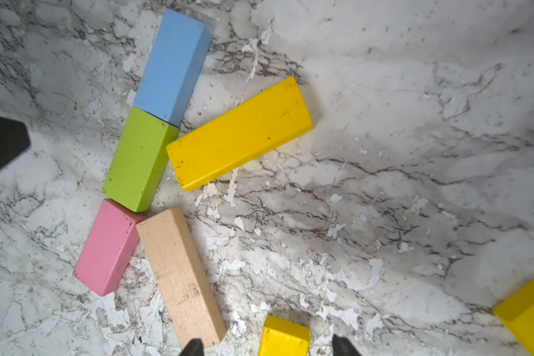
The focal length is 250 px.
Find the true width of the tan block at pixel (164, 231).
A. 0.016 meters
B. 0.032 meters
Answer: B
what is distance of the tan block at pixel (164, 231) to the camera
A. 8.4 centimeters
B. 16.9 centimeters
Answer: B
